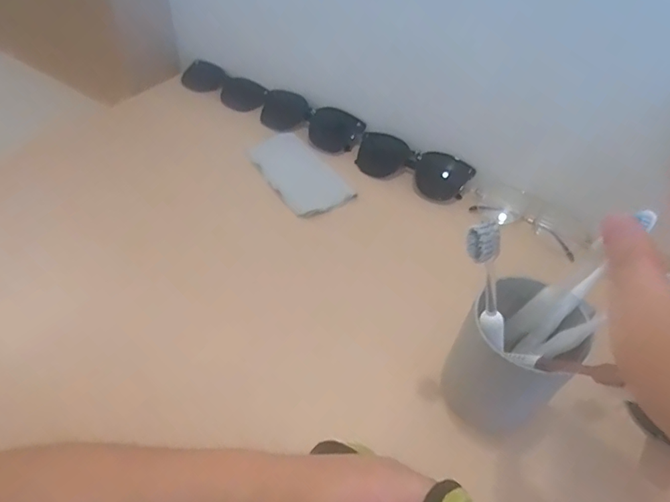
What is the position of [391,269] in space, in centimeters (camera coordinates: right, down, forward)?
(6.4, 2.1, 54.5)

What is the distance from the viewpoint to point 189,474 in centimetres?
29.0

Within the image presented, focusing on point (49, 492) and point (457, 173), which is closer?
point (49, 492)

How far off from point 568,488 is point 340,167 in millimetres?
394

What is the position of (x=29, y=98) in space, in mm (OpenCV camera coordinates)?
(-500, -250, 787)

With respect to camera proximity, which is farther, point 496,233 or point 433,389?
point 433,389

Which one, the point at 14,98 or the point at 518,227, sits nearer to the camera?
the point at 518,227

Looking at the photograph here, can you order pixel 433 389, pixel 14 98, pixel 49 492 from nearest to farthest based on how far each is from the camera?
1. pixel 49 492
2. pixel 433 389
3. pixel 14 98

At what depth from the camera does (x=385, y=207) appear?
549 mm

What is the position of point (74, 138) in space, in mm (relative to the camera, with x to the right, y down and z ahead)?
(-304, -132, 562)

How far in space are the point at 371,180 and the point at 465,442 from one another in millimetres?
309

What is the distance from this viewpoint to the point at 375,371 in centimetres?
55.3

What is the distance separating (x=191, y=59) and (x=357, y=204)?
35.5cm

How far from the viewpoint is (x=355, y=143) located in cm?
60.4

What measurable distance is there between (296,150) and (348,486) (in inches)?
16.65

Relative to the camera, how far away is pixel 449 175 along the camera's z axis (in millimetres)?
633

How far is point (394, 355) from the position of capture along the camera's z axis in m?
0.554

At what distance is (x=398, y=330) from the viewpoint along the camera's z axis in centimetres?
55.3

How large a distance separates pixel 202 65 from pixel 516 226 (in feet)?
1.564

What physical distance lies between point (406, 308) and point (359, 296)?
0.057 m

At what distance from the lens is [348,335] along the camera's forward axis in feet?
1.800

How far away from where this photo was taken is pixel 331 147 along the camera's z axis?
1.974ft

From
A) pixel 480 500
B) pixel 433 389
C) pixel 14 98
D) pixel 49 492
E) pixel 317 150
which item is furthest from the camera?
pixel 14 98
